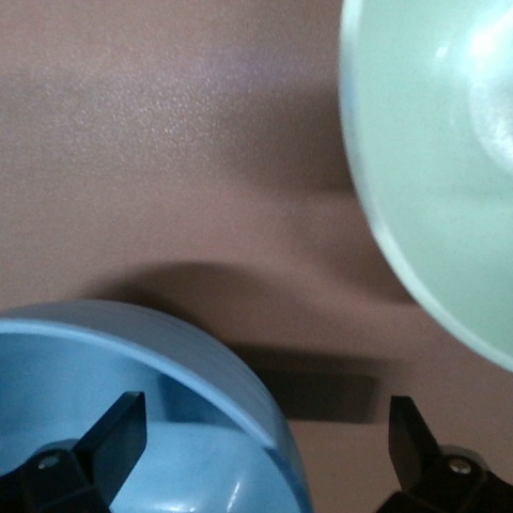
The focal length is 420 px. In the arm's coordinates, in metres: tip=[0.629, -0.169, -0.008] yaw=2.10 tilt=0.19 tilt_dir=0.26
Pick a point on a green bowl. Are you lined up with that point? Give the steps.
Green bowl: at (486, 111)
Going straight down, the gripper lands at: (268, 417)
Gap right in the picture ≈ 0.069 m
Gap up in the picture ≈ 0.112 m
Picture right, in the arm's axes = (cos(yaw), sin(yaw)) = (cos(2.10), sin(2.10)) = (-0.505, 0.863)
Picture up, in the arm's axes = (-sin(yaw), cos(yaw)) = (-0.863, -0.505)
Move = gap right · picture right + gap up · picture up = 0.069 · (-0.505, 0.863) + 0.112 · (-0.863, -0.505) = (-0.132, 0.003) m
Target = tip + move = (0.629, -0.169) + (-0.132, 0.003) = (0.497, -0.166) m
Distance to move = √((-0.132)² + 0.003²) = 0.132 m
Lined up (within 0.02 m)? 0.132 ≥ 0.02, so no
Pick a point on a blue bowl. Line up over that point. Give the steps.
Blue bowl: at (37, 371)
Going straight down, the gripper lands at: (268, 417)
Gap right in the picture ≈ -0.078 m
Gap up in the picture ≈ 0.029 m
Picture right, in the arm's axes = (cos(yaw), sin(yaw)) = (cos(2.10), sin(2.10)) = (-0.505, 0.863)
Picture up, in the arm's axes = (-sin(yaw), cos(yaw)) = (-0.863, -0.505)
Move = gap right · picture right + gap up · picture up = -0.078 · (-0.505, 0.863) + 0.029 · (-0.863, -0.505) = (0.014, -0.082) m
Target = tip + move = (0.629, -0.169) + (0.014, -0.082) = (0.643, -0.251) m
Distance to move = √(0.014² + (-0.082)²) = 0.083 m
Lined up to begin with (within 0.02 m)? 0.083 ≥ 0.02, so no
